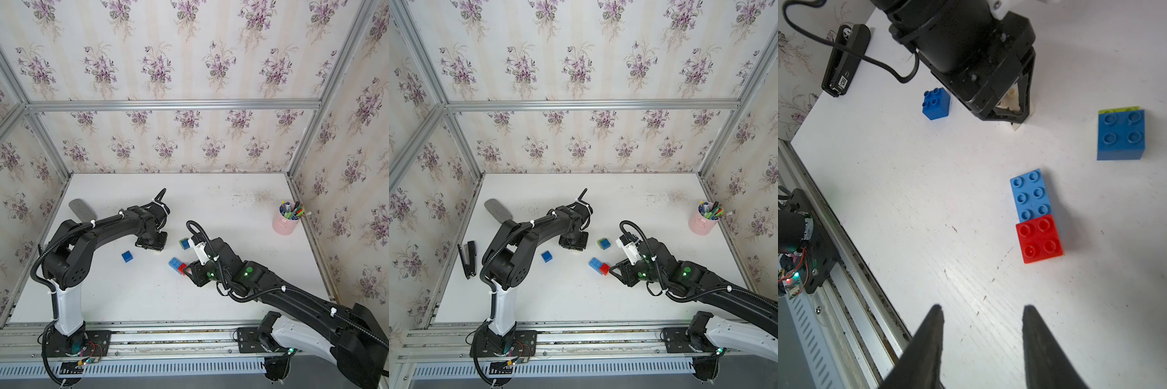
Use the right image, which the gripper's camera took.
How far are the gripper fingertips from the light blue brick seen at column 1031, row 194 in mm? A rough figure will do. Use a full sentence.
Measured from the fingertips, the light blue brick seen at column 1031, row 194 is 132 mm away.

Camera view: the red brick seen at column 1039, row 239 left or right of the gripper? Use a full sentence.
Relative to the end effector, the red brick seen at column 1039, row 239 falls on the right.

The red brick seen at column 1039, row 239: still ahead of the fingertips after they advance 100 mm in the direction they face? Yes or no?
No

